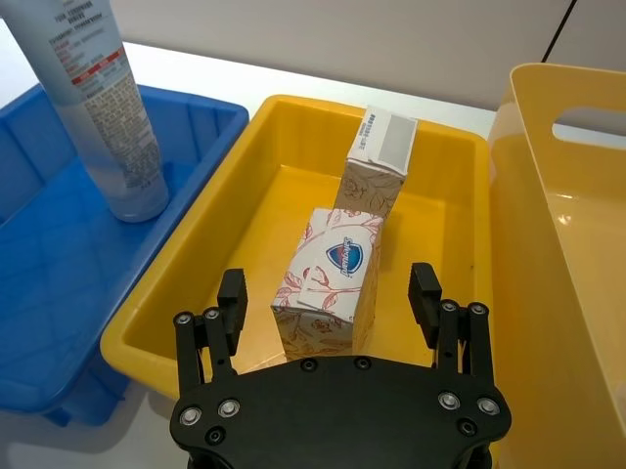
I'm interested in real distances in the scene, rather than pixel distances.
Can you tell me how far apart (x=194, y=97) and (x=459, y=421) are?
0.918ft

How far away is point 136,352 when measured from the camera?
0.168 meters

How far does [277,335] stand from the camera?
9.58 inches

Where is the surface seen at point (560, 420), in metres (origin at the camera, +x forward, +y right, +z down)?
(0.151, 0.098, 0.075)

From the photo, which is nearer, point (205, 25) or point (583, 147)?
point (583, 147)

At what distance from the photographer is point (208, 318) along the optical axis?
14.7cm

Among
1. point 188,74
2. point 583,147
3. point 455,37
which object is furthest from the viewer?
point 188,74

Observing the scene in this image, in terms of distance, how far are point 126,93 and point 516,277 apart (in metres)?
0.246

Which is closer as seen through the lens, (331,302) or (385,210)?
(331,302)

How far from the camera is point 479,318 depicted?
0.147 m

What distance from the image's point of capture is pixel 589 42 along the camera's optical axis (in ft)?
1.137

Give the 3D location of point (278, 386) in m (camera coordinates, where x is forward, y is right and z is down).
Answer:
(0.112, -0.011, 0.045)

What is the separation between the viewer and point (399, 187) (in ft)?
0.665

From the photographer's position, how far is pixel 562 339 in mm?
156

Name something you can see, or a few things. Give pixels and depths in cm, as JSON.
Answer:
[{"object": "small yellow bin", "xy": [274, 205], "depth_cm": 31.3}]

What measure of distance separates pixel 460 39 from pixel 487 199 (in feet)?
0.707

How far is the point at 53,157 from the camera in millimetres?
301

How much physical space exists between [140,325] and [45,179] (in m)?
0.195
